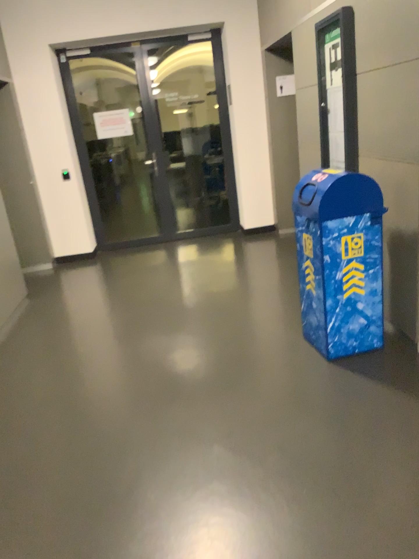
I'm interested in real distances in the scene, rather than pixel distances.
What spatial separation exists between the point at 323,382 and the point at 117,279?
2.86 m

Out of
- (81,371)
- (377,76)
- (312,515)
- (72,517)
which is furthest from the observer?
(81,371)

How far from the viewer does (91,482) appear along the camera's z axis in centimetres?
206

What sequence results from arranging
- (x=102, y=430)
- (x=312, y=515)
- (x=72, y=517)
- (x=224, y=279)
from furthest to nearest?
(x=224, y=279) > (x=102, y=430) > (x=72, y=517) > (x=312, y=515)

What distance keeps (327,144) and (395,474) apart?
95.9 inches

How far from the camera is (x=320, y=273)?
105 inches

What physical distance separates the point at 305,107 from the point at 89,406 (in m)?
2.83

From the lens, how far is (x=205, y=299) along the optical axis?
4.07m

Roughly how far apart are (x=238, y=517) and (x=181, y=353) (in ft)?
4.71

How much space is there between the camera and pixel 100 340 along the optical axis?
349cm

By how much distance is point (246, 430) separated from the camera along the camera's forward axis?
228cm

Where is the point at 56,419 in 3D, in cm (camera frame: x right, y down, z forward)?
(-83, 80, 255)

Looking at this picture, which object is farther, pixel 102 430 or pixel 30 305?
pixel 30 305

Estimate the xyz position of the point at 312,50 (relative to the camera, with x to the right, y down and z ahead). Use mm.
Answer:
(787, -1696, 3551)

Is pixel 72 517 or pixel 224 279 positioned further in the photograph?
pixel 224 279

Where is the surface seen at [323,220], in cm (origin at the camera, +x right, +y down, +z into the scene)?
(62, -29, 253)

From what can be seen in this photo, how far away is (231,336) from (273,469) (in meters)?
1.37

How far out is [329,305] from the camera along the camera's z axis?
269 cm

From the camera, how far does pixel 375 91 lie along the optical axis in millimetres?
2664

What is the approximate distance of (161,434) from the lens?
7.61 feet

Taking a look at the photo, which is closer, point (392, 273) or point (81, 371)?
point (392, 273)

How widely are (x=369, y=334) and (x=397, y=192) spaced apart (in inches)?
32.6

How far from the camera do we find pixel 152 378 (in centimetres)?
286
